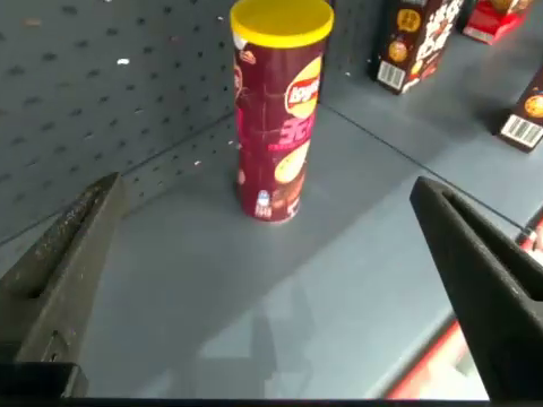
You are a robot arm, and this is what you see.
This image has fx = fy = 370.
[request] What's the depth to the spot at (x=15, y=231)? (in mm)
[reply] About 318 millimetres.
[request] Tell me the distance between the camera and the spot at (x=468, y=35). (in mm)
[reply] About 663 millimetres.
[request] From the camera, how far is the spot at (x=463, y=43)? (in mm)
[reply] About 648 millimetres.
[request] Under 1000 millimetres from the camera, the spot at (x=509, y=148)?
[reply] Yes.
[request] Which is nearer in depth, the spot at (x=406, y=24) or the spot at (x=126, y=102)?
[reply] The spot at (x=126, y=102).
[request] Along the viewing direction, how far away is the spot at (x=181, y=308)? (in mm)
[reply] About 332 millimetres.
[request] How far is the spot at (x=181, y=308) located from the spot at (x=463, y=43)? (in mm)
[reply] About 624 millimetres.
